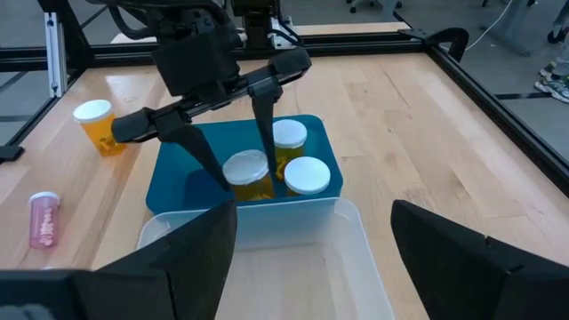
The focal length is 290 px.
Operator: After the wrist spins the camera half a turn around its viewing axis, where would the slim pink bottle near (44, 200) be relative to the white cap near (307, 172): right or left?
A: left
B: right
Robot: B
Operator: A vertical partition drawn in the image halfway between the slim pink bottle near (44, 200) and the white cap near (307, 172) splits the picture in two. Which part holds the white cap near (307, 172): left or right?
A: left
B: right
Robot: B
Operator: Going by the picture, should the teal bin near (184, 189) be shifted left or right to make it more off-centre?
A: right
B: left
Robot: B
